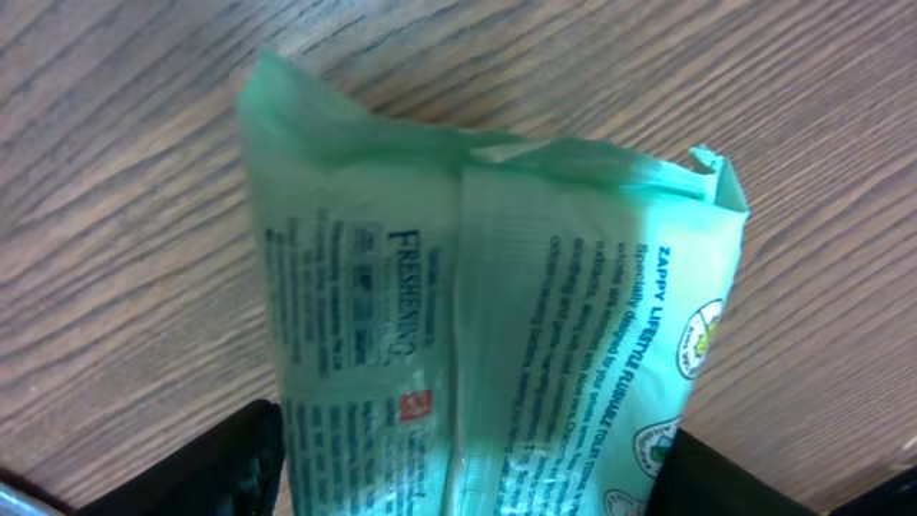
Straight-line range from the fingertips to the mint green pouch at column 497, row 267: 4.5 cm.
